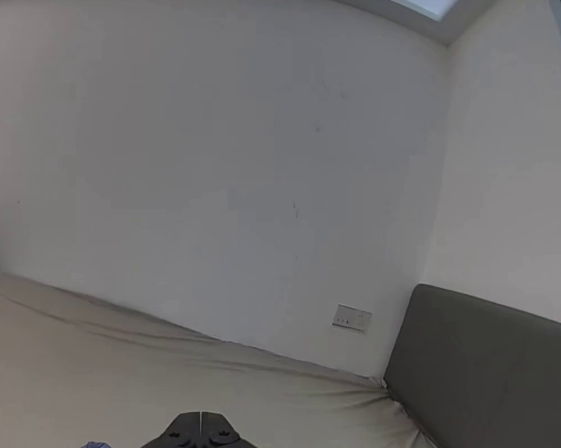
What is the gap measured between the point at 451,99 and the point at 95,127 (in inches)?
71.45

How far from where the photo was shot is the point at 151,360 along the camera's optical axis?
2.943 ft

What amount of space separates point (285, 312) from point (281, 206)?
46.5 centimetres

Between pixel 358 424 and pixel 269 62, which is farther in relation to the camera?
pixel 269 62

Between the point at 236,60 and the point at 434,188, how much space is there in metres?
1.120

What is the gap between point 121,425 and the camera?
1.720ft

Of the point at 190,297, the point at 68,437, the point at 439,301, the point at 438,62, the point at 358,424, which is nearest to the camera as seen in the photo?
the point at 68,437

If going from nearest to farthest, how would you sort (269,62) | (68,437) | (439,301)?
(68,437), (439,301), (269,62)

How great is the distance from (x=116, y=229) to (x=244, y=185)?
0.612 m

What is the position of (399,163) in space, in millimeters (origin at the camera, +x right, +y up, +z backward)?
(578, 302, -1496)

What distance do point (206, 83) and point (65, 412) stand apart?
1420mm

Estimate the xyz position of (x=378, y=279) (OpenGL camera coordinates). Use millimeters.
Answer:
(465, -239, -1447)

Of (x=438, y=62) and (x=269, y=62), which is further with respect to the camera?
(x=438, y=62)

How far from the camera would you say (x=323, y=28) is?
1501 millimetres

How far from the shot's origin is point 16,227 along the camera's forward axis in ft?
4.077

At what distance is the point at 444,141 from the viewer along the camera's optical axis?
1.541 m

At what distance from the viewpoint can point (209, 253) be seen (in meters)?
1.357

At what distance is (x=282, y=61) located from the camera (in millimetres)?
1459

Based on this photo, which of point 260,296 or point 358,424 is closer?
point 358,424

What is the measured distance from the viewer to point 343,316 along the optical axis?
1414 mm

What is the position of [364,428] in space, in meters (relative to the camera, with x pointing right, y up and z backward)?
(0.304, -0.628, -0.868)

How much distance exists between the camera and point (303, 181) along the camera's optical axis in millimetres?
1430

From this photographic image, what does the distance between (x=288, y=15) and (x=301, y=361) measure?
1709 mm
